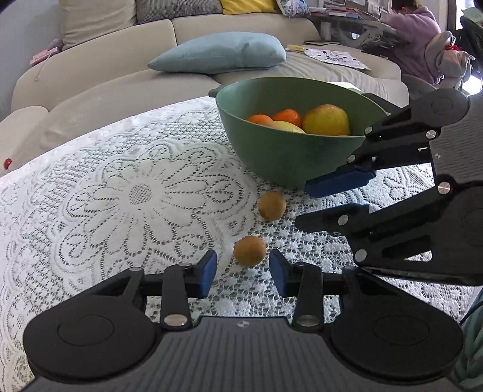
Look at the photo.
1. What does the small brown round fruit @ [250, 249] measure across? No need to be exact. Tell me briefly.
24 millimeters
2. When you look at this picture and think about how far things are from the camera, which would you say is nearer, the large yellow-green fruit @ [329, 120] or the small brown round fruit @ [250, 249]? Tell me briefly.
Going with the small brown round fruit.
